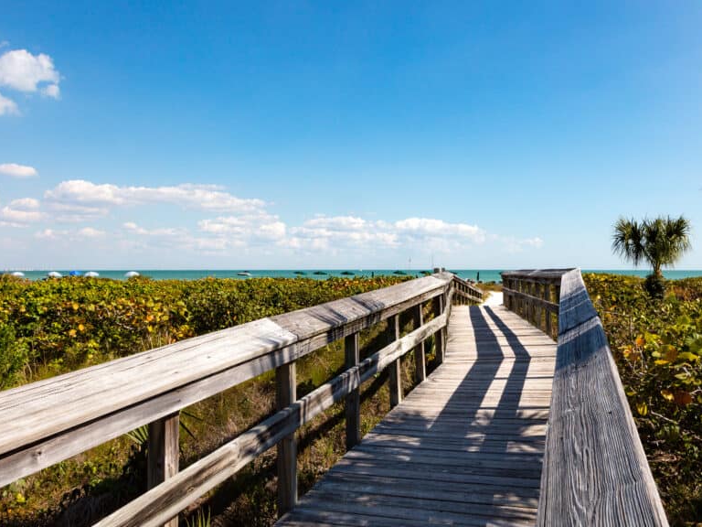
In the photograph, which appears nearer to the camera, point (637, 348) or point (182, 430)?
point (637, 348)

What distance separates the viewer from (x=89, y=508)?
143 inches

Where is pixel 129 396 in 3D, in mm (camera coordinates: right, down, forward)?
(-787, 477, 1743)

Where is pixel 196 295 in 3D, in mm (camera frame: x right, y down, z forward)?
(-2806, 600, 8853)

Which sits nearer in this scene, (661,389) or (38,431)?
(38,431)

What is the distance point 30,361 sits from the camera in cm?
694

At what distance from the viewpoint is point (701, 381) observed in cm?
222

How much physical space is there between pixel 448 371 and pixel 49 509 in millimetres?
4132

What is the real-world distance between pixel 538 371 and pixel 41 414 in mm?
5108

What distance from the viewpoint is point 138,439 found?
4011 mm

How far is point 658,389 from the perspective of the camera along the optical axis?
103 inches

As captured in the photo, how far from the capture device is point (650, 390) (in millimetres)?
2663

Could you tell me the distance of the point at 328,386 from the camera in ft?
10.6

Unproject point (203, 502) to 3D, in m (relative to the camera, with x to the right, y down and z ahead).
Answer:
(-1.10, 1.80, 3.62)

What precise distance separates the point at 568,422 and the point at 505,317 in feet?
32.8

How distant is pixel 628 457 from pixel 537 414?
131 inches

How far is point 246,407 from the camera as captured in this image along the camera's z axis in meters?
5.58

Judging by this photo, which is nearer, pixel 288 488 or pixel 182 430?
pixel 288 488

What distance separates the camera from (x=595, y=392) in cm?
146

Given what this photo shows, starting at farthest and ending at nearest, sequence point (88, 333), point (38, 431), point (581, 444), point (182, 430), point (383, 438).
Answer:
point (88, 333)
point (182, 430)
point (383, 438)
point (38, 431)
point (581, 444)

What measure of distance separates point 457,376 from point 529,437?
79.3 inches

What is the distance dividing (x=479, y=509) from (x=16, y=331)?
22.7 ft

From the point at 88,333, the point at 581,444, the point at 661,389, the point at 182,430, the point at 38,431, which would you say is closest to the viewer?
the point at 581,444
